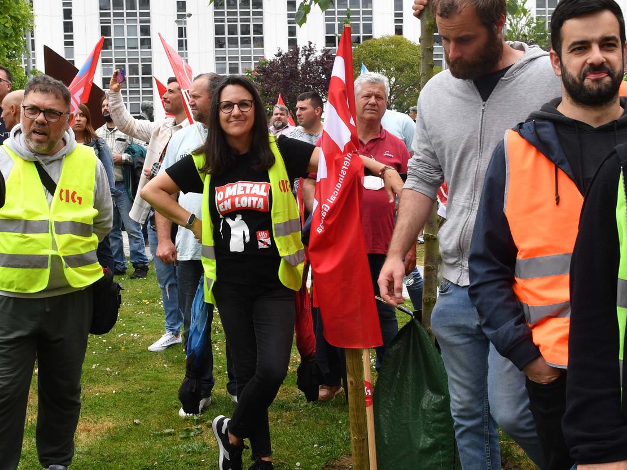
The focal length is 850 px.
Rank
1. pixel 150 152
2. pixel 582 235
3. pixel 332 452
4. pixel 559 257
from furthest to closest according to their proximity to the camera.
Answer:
pixel 150 152, pixel 332 452, pixel 559 257, pixel 582 235

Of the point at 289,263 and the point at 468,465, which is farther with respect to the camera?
the point at 289,263

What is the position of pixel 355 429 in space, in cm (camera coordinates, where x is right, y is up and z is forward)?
(23, -105, 464)

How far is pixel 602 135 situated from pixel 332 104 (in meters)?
1.72

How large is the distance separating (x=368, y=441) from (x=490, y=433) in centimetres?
73

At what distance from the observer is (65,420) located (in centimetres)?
495

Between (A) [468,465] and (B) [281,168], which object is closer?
(A) [468,465]

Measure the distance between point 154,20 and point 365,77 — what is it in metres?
69.5

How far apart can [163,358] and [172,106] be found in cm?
248

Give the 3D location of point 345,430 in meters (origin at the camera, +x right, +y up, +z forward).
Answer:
(0.22, -1.37, 5.99)

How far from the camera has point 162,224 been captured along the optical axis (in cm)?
623

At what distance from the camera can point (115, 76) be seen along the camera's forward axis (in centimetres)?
974

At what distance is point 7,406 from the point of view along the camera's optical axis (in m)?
4.65

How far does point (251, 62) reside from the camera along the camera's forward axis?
72.9 metres

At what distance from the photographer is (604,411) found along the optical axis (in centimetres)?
236

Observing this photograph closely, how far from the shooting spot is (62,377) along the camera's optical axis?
15.9 feet

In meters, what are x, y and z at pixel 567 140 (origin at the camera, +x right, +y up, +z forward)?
(0.91, 0.34, 3.11)

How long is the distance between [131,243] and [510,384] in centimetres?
1039

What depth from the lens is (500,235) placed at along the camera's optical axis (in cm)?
317

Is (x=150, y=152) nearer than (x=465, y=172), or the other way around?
(x=465, y=172)

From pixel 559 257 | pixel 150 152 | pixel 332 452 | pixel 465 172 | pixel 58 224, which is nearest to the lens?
pixel 559 257

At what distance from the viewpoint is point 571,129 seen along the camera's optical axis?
3.13 meters

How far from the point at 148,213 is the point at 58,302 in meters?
2.76
